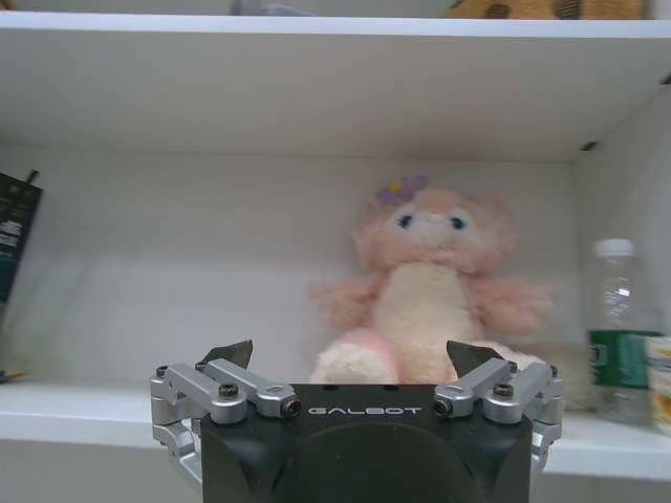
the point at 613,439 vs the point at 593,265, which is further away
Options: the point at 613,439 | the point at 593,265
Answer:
the point at 593,265
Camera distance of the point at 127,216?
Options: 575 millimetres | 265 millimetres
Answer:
575 millimetres
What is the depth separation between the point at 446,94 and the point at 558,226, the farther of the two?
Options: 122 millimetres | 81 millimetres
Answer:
122 millimetres
